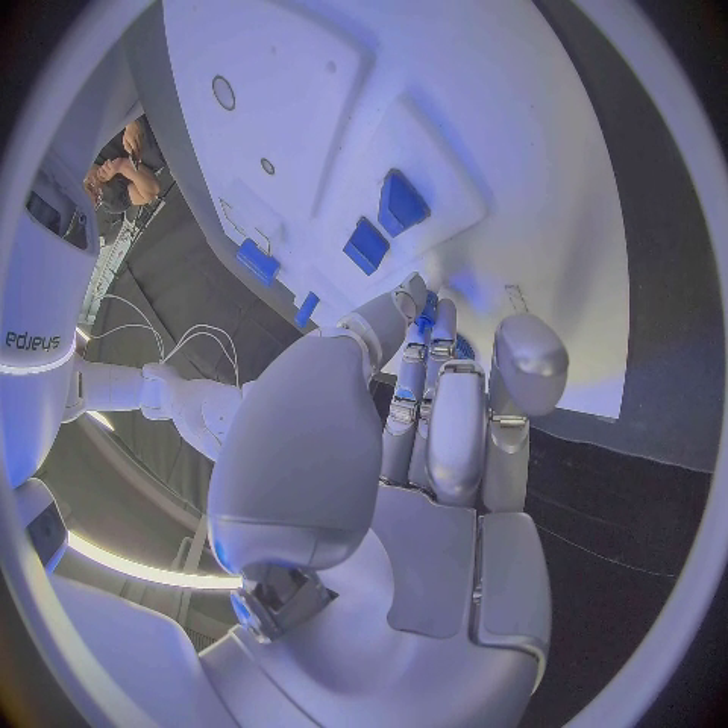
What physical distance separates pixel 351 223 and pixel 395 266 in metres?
0.037

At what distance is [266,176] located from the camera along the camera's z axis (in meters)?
0.119

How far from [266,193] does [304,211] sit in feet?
0.157

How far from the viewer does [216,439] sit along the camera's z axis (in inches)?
11.70

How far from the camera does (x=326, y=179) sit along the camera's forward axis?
100 mm

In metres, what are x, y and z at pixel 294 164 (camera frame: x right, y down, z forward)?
(-0.043, -0.097, 0.096)

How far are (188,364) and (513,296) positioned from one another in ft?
5.157

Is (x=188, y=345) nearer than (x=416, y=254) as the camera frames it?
No

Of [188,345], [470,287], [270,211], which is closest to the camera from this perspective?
[470,287]

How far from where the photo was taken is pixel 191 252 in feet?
3.592

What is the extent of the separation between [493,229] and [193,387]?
1.537 ft

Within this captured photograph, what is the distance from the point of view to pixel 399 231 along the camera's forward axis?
81mm

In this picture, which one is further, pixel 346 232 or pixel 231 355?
pixel 231 355

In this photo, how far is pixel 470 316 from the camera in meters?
0.130

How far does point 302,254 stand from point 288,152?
0.119m

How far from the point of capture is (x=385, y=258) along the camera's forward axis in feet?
0.418

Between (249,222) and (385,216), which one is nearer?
(385,216)

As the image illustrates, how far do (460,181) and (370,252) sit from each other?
0.058m

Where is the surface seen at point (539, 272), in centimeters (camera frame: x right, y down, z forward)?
(8.1, -3.6, 7.3)

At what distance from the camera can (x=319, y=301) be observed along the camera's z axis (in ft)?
0.834

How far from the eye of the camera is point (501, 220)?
69mm

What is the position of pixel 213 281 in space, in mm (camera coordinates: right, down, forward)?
(-1074, -475, 1148)

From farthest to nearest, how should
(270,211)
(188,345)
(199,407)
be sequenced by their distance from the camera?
(188,345) → (199,407) → (270,211)
